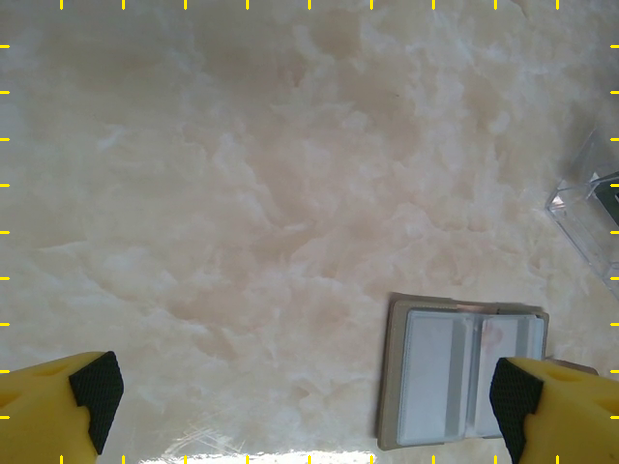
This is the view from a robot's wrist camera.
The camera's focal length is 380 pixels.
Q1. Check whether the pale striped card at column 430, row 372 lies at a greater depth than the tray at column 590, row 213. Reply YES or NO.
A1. NO.

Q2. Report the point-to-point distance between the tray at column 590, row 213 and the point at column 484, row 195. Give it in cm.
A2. The real-world distance between the tray at column 590, row 213 and the point at column 484, row 195 is approximately 12.9 centimeters.

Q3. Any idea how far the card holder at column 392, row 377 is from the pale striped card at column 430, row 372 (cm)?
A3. The real-world distance between the card holder at column 392, row 377 and the pale striped card at column 430, row 372 is approximately 3.1 centimeters.

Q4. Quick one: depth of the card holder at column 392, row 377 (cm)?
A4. The card holder at column 392, row 377 lies at roughly 26.5 centimeters from the camera.

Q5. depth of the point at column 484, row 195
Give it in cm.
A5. Along the camera's viewing axis, the point at column 484, row 195 is 30.2 centimeters out.

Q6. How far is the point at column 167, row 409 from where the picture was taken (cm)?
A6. The camera depth at the point at column 167, row 409 is 21.9 centimeters.

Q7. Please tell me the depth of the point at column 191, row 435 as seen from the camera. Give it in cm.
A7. Along the camera's viewing axis, the point at column 191, row 435 is 22.3 centimeters out.

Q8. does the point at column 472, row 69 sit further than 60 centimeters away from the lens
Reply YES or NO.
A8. NO.

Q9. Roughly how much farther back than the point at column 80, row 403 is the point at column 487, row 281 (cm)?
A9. The depth offset of the point at column 487, row 281 relative to the point at column 80, row 403 is 22.5 centimeters.

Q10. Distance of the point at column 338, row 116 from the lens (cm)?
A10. The point at column 338, row 116 appears at a camera distance of 25.7 centimeters.

